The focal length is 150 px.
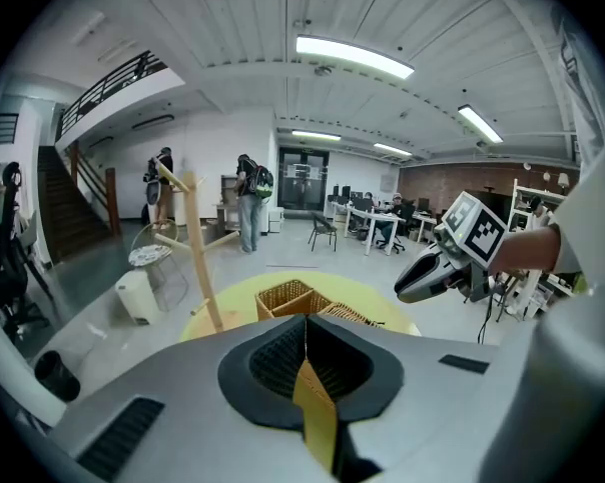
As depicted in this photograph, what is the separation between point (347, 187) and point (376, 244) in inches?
67.76

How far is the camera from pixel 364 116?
8.661ft

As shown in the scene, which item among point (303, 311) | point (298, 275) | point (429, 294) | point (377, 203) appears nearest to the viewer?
point (429, 294)

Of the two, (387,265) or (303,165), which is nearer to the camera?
(387,265)

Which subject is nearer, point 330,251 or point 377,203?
point 330,251

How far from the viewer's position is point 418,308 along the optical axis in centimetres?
136.6

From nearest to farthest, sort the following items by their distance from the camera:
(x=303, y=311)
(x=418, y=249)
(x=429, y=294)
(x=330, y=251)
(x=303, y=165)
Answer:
1. (x=429, y=294)
2. (x=303, y=311)
3. (x=330, y=251)
4. (x=418, y=249)
5. (x=303, y=165)

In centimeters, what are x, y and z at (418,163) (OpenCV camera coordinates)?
(402.0, -272.5, 412.8)

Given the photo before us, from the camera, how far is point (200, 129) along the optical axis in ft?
7.967

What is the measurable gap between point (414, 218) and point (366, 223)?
2.039 meters

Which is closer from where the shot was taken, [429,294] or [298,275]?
[429,294]

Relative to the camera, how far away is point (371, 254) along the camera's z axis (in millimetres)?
2781

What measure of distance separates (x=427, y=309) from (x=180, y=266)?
10.391 feet

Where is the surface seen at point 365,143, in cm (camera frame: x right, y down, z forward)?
(188.1, -296.8, 387.9)

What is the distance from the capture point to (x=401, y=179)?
201.01 inches

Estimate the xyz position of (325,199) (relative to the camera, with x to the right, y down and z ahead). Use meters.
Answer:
(0.806, -1.512, 5.259)

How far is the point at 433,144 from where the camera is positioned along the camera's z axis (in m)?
2.974

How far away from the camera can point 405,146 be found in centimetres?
357.1

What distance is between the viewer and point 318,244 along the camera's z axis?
3103 millimetres

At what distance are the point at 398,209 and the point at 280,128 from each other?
3671 millimetres

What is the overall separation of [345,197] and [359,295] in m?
3.800

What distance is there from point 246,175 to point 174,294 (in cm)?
177.1

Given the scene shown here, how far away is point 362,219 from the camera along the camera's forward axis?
3864 millimetres
